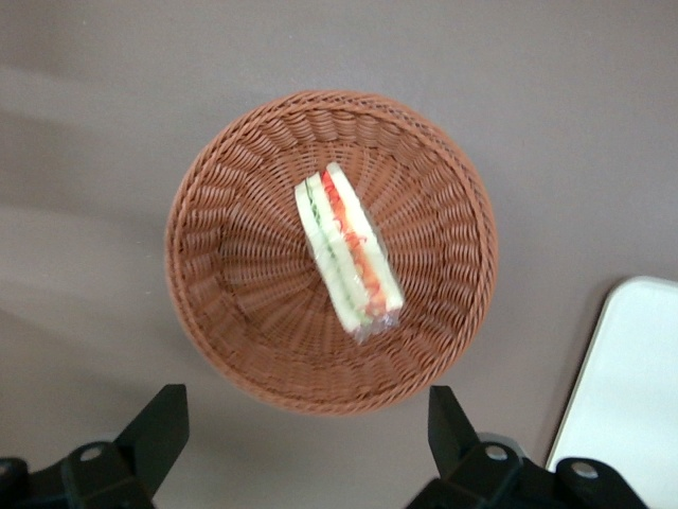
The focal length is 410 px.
Prompt: dist the surface at column 163, row 486 to the surface at column 568, row 87?
Response: about 60cm

Prompt: From where this photo was taken, how far away is the surface at column 100, row 102?
Response: about 38cm

Prompt: From where this photo was taken, how far away is the surface at column 102, row 399?
Response: about 44cm

Prompt: distance from the surface at column 100, row 102 to the surface at column 485, row 416?
Response: about 51cm

Prompt: Which one's nearer, the surface at column 568, row 87 or the surface at column 485, row 416?
Response: the surface at column 568, row 87

